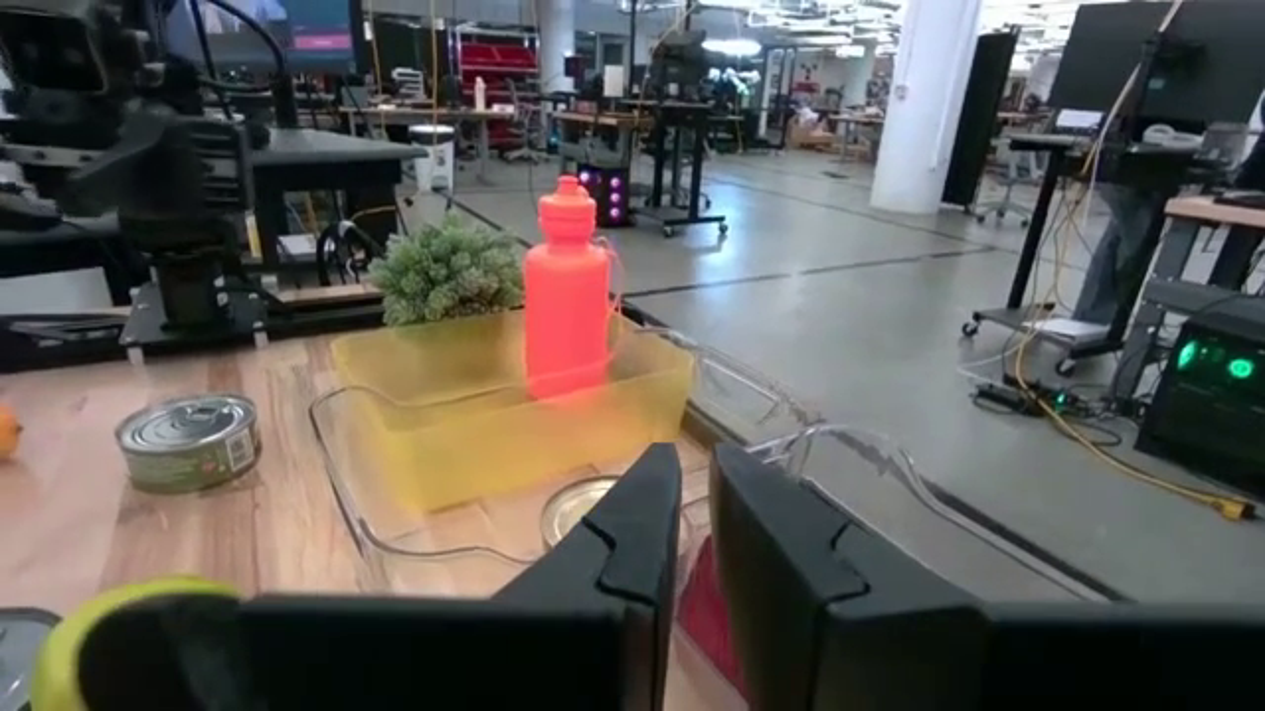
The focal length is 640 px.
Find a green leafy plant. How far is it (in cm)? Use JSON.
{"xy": [445, 275], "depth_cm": 57.5}
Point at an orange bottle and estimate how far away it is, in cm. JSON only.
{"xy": [568, 263], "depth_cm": 52.7}
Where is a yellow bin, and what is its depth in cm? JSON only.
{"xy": [467, 441], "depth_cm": 42.6}
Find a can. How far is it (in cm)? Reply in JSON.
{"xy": [190, 437], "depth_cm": 44.3}
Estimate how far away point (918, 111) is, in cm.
588.4
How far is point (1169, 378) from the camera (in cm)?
225.7
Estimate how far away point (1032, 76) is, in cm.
561.2
